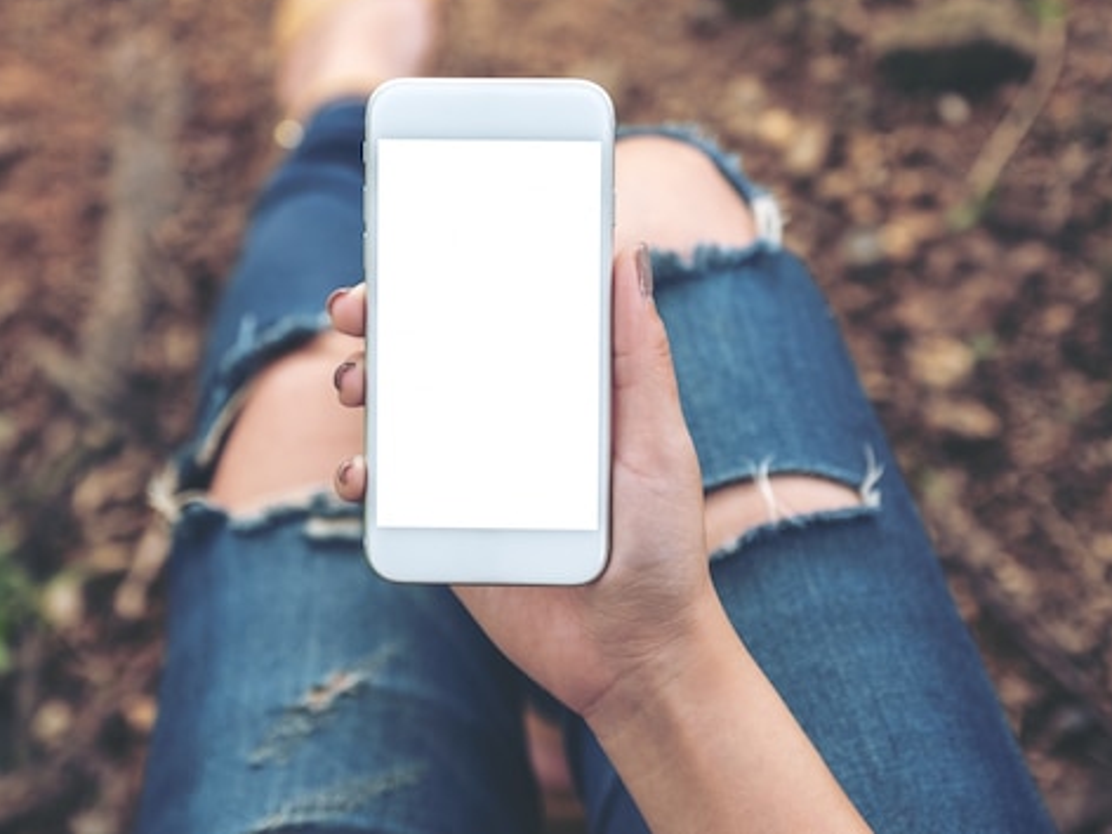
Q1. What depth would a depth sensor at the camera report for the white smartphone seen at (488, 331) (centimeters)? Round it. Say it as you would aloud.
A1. forty-seven centimetres

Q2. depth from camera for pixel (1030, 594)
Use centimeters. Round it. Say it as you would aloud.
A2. sixty-four centimetres

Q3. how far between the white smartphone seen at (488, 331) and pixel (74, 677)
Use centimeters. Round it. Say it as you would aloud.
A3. twenty-seven centimetres

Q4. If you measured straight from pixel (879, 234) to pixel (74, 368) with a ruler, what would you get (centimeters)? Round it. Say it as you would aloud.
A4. thirty-three centimetres

